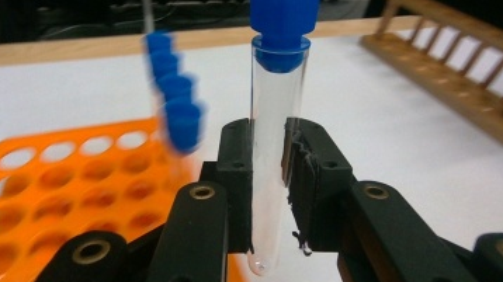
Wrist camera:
Measure the width of the blue stopper near (183, 110) from the image. Use a full sentence.

Side to side, the width of the blue stopper near (183, 110) is about 12 millimetres.

wondering how long the blue stopper near (183, 110) is
Use a full sentence.

The longest visible dimension of the blue stopper near (183, 110) is 21 millimetres.

From the camera's point of view, is the wooden tube rack or the blue stopper near (183, 110) farther away? Use a full sentence.

Depth comparison of the blue stopper near (183, 110) and the wooden tube rack: the farther is the wooden tube rack.

